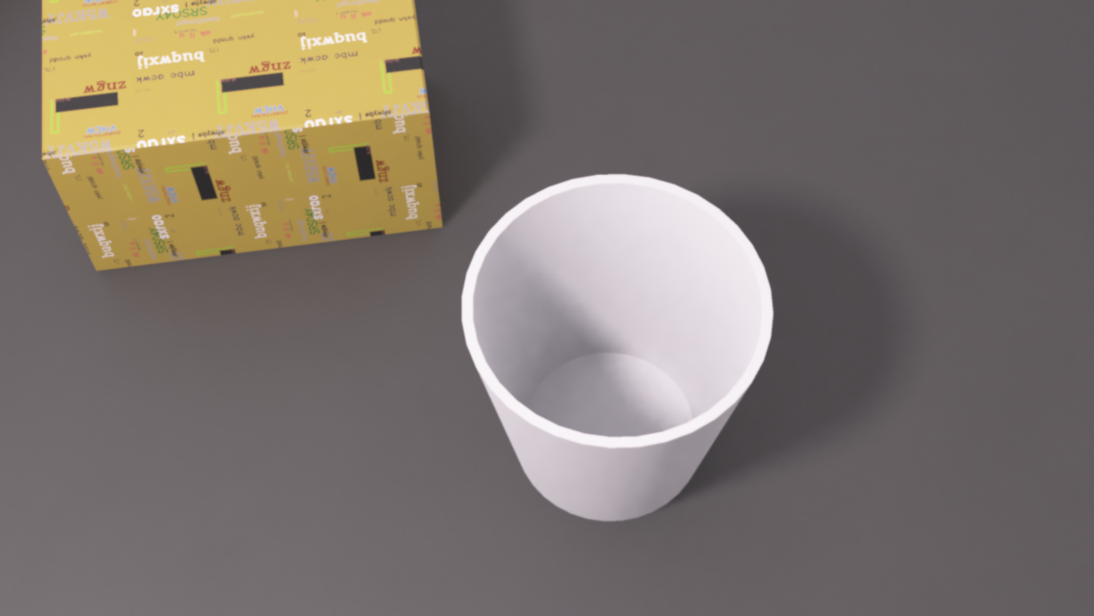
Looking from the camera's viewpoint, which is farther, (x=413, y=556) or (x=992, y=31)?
(x=992, y=31)

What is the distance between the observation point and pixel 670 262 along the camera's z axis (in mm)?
519

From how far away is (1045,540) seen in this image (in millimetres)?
536

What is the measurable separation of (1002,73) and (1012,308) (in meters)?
0.100

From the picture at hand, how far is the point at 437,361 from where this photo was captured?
56.8 centimetres

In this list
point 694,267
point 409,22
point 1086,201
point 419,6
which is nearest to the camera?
point 694,267

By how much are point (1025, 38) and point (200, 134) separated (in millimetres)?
312

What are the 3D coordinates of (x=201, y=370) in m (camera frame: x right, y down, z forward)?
(-0.117, 0.021, 0.567)

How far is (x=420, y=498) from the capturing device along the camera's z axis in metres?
0.544

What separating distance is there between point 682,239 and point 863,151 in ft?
0.426

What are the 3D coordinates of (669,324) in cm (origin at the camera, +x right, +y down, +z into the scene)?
(4.0, 0.5, 54.1)

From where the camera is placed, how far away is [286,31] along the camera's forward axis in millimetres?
546

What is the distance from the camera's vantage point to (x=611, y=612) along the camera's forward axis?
0.525m

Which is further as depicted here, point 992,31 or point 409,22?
point 992,31

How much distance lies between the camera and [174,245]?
1.895 ft

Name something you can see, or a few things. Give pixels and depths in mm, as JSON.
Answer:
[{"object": "cup", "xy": [615, 337], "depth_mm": 558}]

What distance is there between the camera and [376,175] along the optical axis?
558mm

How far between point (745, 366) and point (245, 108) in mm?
180
